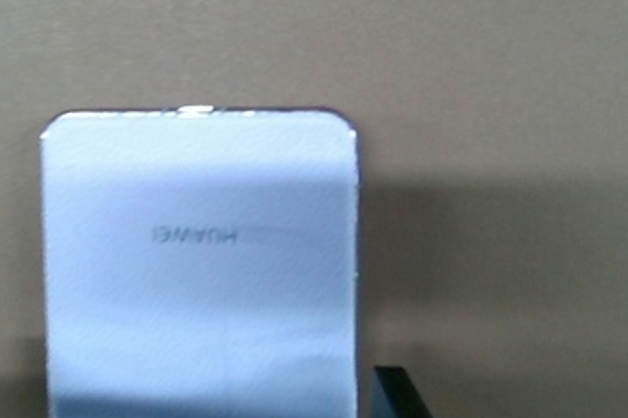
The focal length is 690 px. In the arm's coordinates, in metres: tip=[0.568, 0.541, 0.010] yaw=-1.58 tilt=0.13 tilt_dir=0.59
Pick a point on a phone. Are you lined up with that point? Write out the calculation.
Phone: pixel (201, 290)
Going straight down, the gripper lands at: (176, 383)
Error right in the picture: about 0.007 m
Error up in the picture: about 0.023 m
Picture right, in the arm's axes = (cos(yaw), sin(yaw)) = (cos(-1.58), sin(-1.58)) = (-0.009, -1.000)
Picture up, in the arm's axes = (-sin(yaw), cos(yaw)) = (1.000, -0.009)
Move = error right * picture right + error up * picture up = 0.007 * (-0.009, -1.000) + 0.023 * (1.000, -0.009) = (0.023, -0.007) m
Target = tip + move = (0.568, 0.541) + (0.023, -0.007) = (0.591, 0.534) m
Length of the move = sqrt(0.023^2 + (-0.007)^2) = 0.024 m
Lined up (within 0.02 m)? 0.024 >= 0.02, so no
